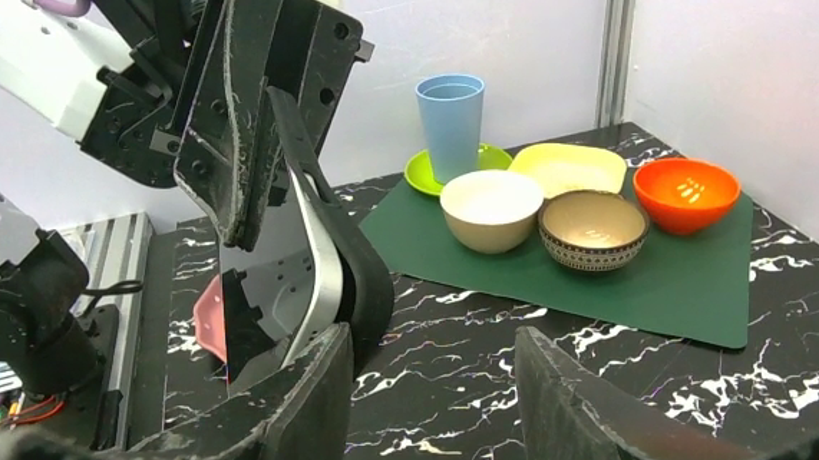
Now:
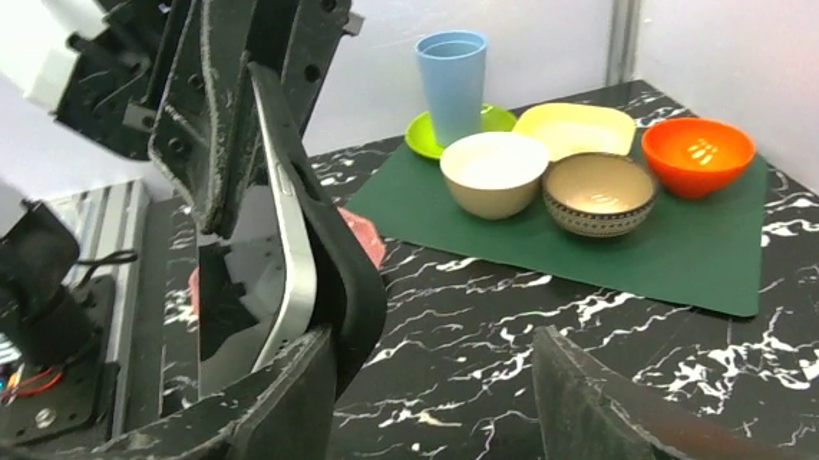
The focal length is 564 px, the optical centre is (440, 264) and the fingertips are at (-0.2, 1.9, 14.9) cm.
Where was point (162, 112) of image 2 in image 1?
[186, 136]
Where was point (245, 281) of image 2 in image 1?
[262, 305]
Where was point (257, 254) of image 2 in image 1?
[271, 278]
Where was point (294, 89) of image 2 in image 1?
[310, 111]
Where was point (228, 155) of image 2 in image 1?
[250, 172]
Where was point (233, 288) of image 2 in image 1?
[250, 312]
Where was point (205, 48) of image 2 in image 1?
[227, 74]
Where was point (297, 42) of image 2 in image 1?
[312, 67]
